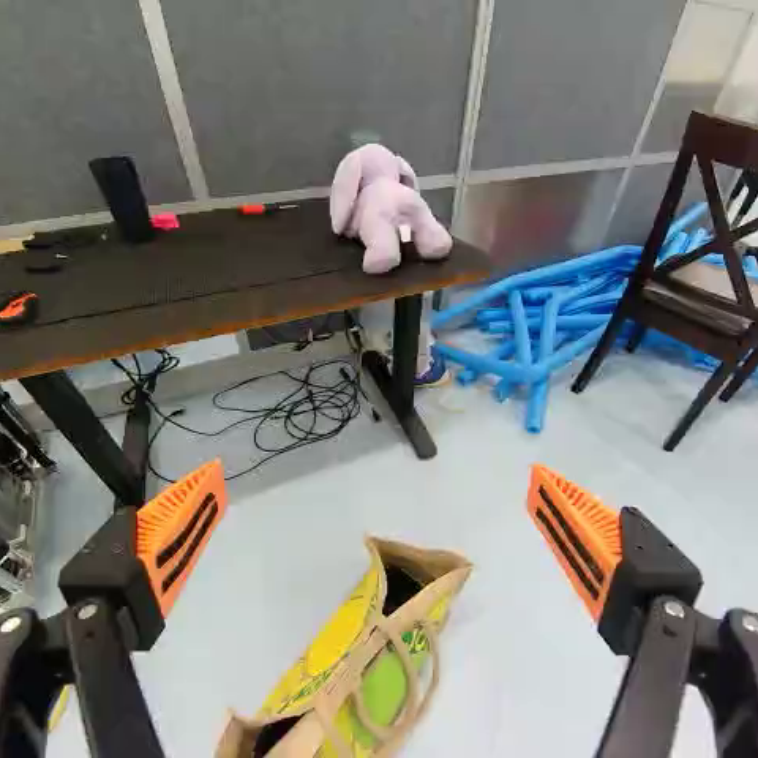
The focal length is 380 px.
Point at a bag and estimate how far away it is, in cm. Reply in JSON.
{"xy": [354, 695], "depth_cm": 59.1}
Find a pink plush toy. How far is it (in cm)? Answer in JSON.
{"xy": [375, 198], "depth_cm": 74.7}
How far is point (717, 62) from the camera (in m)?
1.370
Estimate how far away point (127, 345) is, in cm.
59.6
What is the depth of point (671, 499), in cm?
111.9
